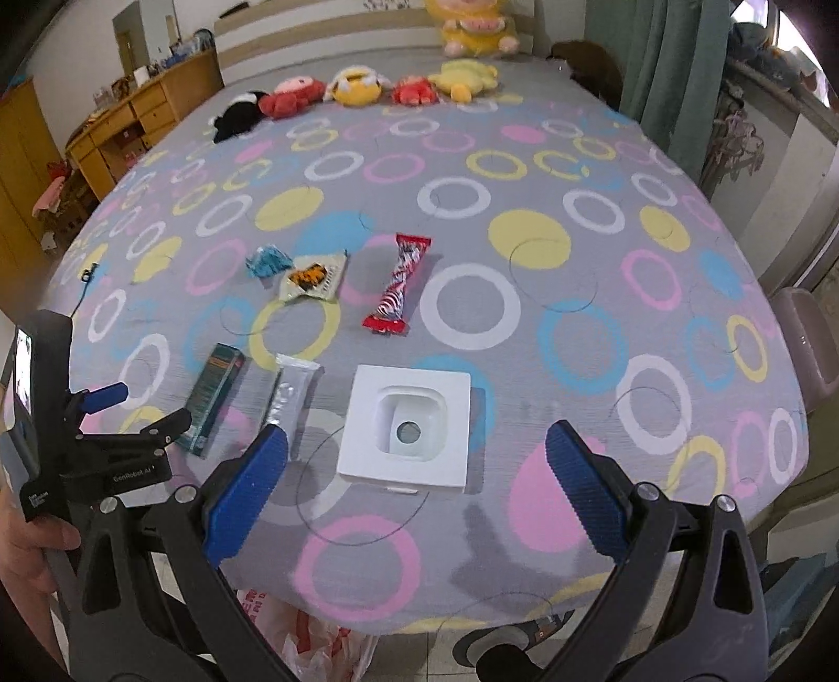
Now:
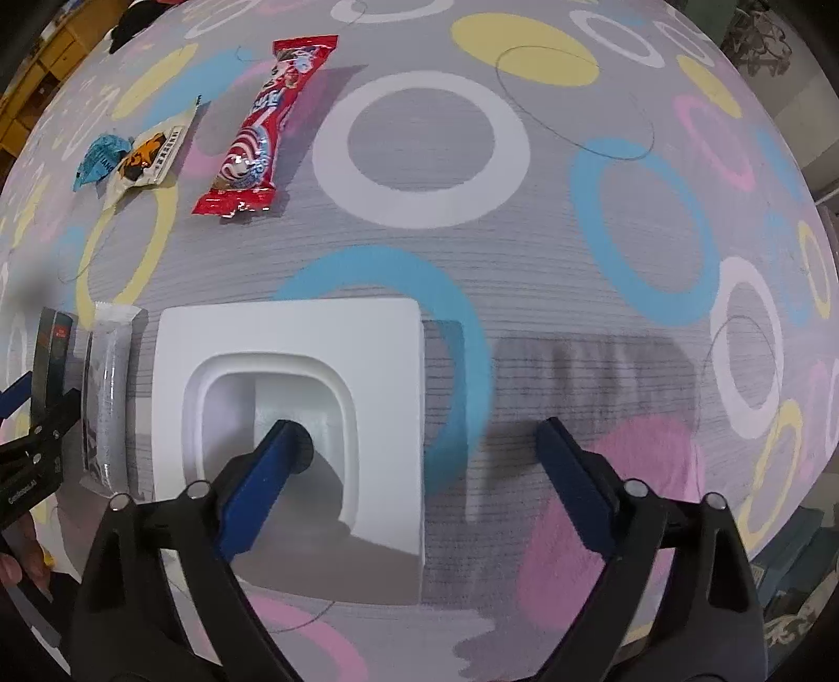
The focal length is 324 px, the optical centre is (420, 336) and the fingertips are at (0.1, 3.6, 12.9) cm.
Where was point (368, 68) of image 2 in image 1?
[445, 257]
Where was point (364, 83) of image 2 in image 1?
[443, 268]
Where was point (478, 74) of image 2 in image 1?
[499, 266]
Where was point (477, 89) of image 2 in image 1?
[498, 277]
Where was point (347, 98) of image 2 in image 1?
[435, 277]
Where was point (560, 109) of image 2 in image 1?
[540, 285]
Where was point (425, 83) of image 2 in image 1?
[473, 272]
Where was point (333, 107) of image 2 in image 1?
[428, 281]
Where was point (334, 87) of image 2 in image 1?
[428, 267]
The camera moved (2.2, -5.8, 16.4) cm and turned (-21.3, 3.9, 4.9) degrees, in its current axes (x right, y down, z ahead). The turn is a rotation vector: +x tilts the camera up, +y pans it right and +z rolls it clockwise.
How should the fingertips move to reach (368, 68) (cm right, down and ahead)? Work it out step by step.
Same point in image 1: (445, 257)
Lens distortion: too large to triangulate
Depth ≈ 14.0 cm
Right of the camera ≈ -3.1 cm
Down from the camera ≈ -15.8 cm
From the fingertips = (right, down, depth) - fingertips = (-3.1, -15.8, 14.0) - (0.1, 3.6, 12.9) = (-3.2, -19.4, 1.1) cm
Would closing now pinch that exact spot? no
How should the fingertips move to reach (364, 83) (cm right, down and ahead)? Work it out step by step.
Same point in image 1: (443, 268)
Lens distortion: too large to triangulate
Depth ≈ 13.8 cm
Right of the camera ≈ -3.1 cm
Down from the camera ≈ -14.2 cm
From the fingertips = (right, down, depth) - fingertips = (-3.1, -14.2, 13.8) - (0.1, 3.6, 12.9) = (-3.2, -17.8, 0.9) cm
Would closing now pinch that exact spot? no
